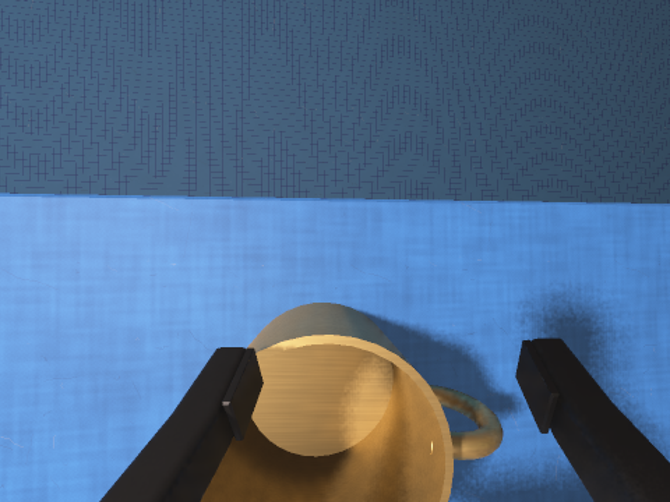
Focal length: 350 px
depth to the mug near (346, 419) (centimeters) ... 20.8
Euclidean distance the mug near (346, 419) to the point at (545, 301) (centimeters) ... 14.8
the point at (154, 161) camera distance (centimeters) ... 95.5
